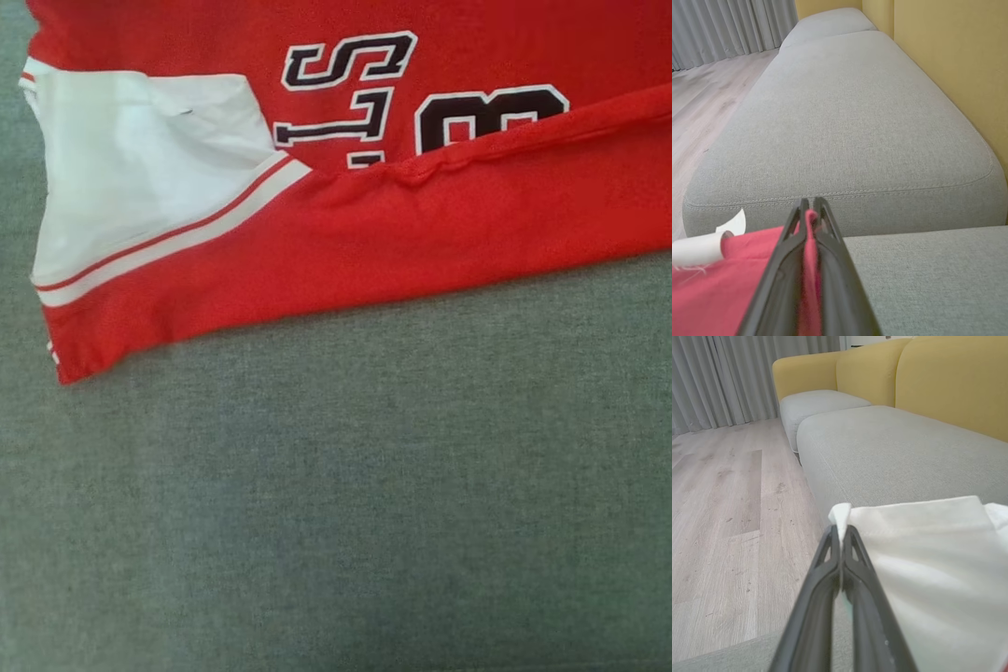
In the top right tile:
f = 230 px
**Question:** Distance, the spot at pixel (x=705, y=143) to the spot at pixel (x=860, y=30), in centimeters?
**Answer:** about 102.7 cm

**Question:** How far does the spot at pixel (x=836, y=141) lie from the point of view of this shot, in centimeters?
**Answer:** about 39.9 cm

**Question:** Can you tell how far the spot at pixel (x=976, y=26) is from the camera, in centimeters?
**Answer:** about 46.8 cm

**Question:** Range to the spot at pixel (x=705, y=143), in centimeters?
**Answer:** about 124.4 cm

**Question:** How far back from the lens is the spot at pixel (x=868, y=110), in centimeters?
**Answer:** about 46.4 cm

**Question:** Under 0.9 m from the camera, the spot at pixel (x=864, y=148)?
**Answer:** yes

